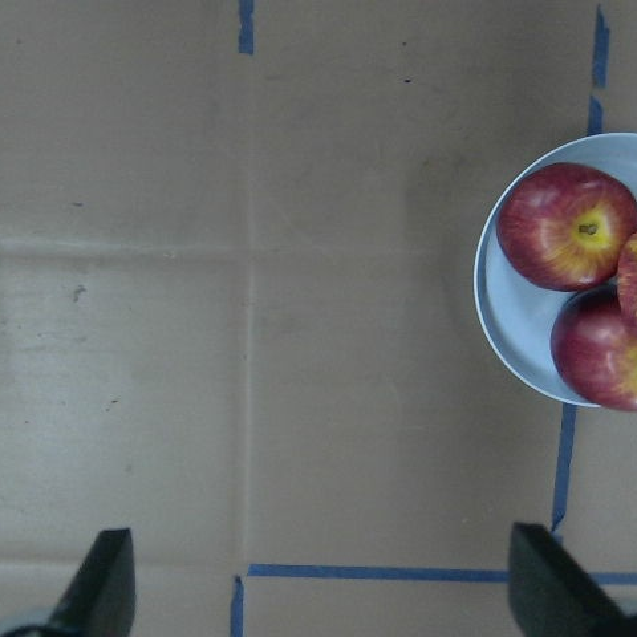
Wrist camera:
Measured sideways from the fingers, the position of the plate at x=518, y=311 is 0.156 m to the right.
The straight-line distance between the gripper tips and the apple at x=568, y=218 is 0.275 m.
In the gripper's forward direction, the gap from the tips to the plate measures 0.274 m.
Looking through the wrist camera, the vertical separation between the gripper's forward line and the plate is 0.036 m up.
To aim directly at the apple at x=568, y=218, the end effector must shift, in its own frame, up.
